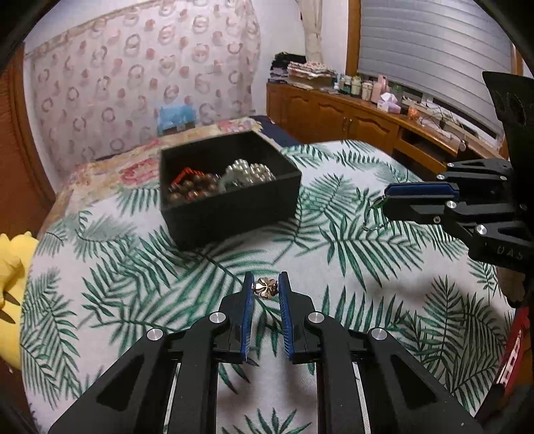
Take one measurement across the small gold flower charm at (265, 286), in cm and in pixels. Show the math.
Real size ~ 1.4 cm
Edges: (265, 278), (265, 299)
Size in the image = 299 - 278 = 21 px
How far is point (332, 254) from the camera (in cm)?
18.9
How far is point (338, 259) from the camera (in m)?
0.185
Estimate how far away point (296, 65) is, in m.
1.356
